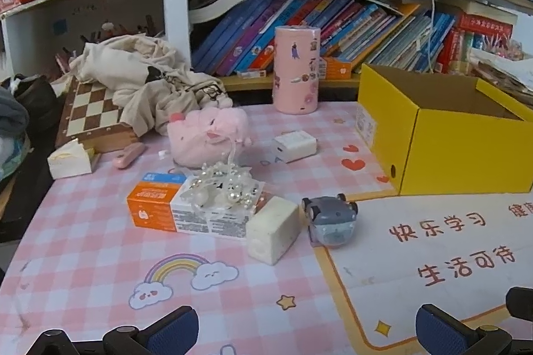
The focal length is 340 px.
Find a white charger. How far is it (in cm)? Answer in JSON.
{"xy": [295, 145], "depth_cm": 45.2}
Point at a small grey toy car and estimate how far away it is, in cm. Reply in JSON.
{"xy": [330, 218], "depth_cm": 29.9}
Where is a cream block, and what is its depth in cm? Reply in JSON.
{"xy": [272, 229], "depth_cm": 29.3}
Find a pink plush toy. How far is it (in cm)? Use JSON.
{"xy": [206, 135], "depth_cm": 32.0}
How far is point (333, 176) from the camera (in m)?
0.44
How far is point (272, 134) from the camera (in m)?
0.53
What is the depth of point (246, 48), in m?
0.64
